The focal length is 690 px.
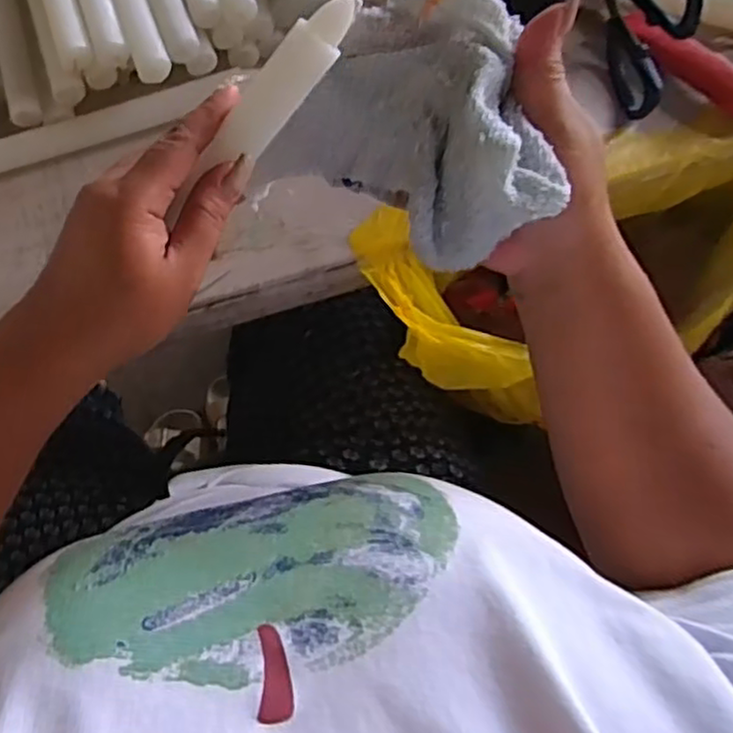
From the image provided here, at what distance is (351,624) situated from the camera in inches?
9.98

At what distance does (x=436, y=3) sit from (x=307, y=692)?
0.918ft

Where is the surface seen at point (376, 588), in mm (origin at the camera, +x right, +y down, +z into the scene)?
(-1, 75, 264)

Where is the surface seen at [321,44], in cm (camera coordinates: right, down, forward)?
(-1.9, -13.1, 26.6)

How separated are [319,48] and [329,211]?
18.2 cm

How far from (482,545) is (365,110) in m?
0.20

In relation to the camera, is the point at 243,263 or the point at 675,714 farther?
the point at 243,263

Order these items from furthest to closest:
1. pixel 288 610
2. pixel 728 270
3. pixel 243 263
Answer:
pixel 728 270 > pixel 243 263 > pixel 288 610

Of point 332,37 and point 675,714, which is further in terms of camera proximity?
point 332,37

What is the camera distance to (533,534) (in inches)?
12.14

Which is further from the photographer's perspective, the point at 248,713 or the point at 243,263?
the point at 243,263

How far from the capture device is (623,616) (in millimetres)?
276

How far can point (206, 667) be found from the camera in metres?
0.24

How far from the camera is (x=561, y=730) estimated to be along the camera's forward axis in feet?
0.73

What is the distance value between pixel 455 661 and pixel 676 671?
66 mm

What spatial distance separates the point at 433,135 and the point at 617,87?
0.811 ft

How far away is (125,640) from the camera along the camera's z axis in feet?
0.79

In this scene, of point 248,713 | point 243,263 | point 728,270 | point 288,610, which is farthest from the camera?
point 728,270

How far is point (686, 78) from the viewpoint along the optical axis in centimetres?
51.4

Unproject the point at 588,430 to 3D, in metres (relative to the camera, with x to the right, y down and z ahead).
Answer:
(0.101, 0.026, 0.376)

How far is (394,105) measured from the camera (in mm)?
316

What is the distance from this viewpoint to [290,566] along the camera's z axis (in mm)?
269
